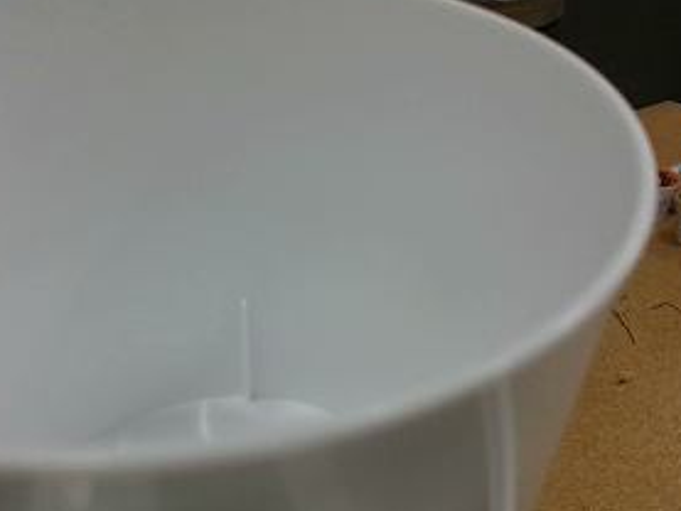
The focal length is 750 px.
Relative to the camera, is the spot at pixel column 581, row 35 farther off than the spot at pixel column 667, row 354?
Answer: Yes
Any idea how far the spot at pixel column 591, row 50 is from the spot at pixel column 630, row 463? (Unit: inches)
Answer: Roughly 23.9 inches
Between the spot at pixel column 667, row 192 and the spot at pixel column 635, row 401, what's the distance? (Unit: inches)
Answer: Roughly 11.6 inches
Estimate depth: the spot at pixel column 667, row 192. (Unit: inches)
Answer: Roughly 29.7 inches
Find which of the spot at pixel column 591, row 50 and the spot at pixel column 630, row 463 lies farther from the camera.
Answer: The spot at pixel column 591, row 50
Give an estimate of the distance between the spot at pixel column 581, row 35 and the spot at pixel column 667, row 354. (Unit: inches)
Answer: Roughly 18.7 inches
